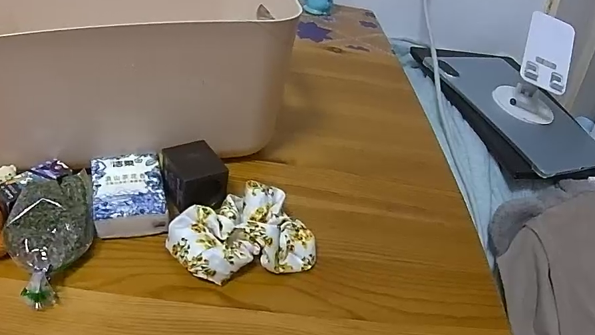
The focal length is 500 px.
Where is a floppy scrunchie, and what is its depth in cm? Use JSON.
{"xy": [215, 244], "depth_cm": 28.6}
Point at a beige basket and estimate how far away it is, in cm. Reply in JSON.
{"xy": [74, 61], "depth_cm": 27.8}
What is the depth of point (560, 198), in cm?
50.1
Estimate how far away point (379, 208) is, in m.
0.357
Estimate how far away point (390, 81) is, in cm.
52.5
